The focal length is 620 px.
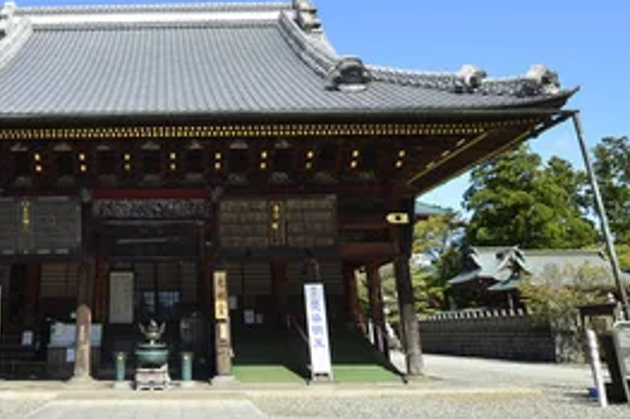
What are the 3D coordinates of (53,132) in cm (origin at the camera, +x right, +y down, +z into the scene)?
(-563, -161, 1242)

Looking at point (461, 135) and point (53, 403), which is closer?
point (53, 403)

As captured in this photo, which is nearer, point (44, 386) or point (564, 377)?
point (44, 386)

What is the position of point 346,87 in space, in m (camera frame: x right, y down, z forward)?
(0.71, -3.16, 16.20)

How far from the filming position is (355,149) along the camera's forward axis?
601 inches

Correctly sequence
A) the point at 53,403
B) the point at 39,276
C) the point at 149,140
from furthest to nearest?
the point at 39,276 > the point at 149,140 > the point at 53,403

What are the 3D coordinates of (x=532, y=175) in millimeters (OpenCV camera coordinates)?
(14619, -2784, 49098)

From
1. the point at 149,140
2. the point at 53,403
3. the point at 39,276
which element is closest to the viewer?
the point at 53,403

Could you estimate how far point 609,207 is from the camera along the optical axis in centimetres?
5537

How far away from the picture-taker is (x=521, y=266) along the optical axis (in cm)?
4017

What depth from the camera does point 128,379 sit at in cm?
1548

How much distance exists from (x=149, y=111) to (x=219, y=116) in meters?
1.53

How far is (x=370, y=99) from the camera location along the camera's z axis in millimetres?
14944

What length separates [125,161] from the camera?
14316 mm

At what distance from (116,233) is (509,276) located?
29.7 metres

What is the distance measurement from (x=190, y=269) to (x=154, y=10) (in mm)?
10504

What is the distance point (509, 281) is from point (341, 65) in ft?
83.3

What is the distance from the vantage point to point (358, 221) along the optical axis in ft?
52.4

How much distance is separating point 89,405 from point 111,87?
8471 mm

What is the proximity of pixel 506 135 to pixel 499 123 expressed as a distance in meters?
1.01

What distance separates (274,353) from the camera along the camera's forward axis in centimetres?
1775

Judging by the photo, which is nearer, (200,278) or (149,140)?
(149,140)

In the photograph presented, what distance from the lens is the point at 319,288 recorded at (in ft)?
49.3
